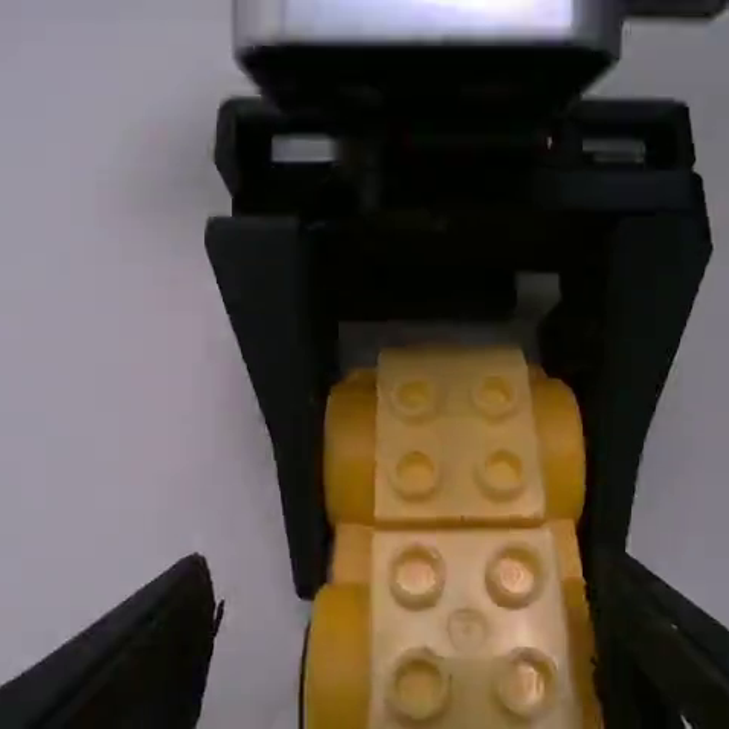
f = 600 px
What left-right and up-down translation of the end effector aligns it with the assembly located at (456, 523), leaving depth alone, in centimetres? right 0.9 and up 0.2
What distance along the pointing axis separates the jaws from the assembly located at (456, 523), in centimetres? Digits only. 1.3
